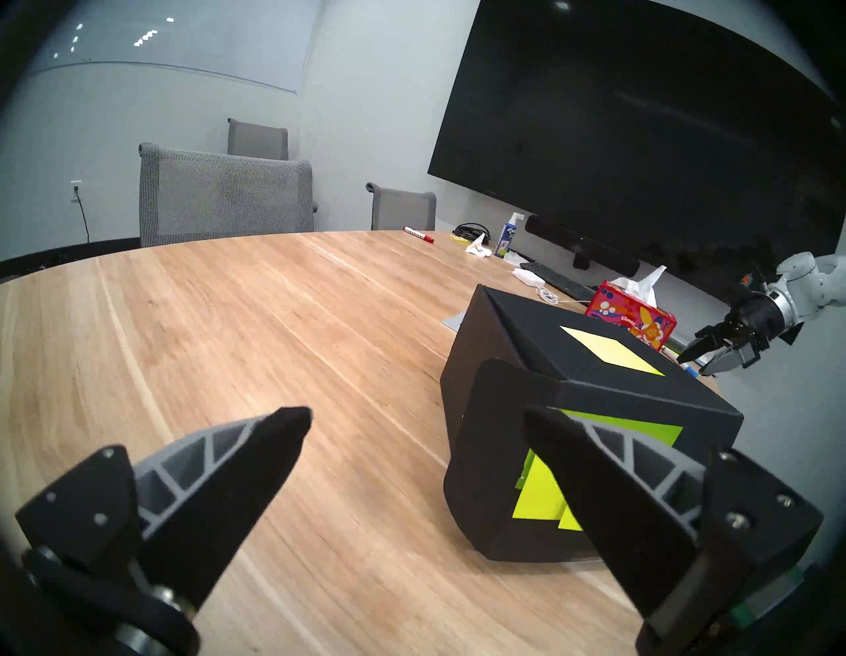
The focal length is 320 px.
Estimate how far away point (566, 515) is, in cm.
20.9
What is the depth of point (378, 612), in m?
0.199
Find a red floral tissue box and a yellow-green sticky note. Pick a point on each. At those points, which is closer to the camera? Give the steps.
Red floral tissue box: at (650, 324), depth ≈ 82.4 cm
Yellow-green sticky note: at (542, 500), depth ≈ 20.9 cm
Depths: 20.9 < 82.4
Closer: yellow-green sticky note
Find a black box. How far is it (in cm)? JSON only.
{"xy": [503, 345], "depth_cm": 28.4}
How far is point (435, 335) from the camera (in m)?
0.576
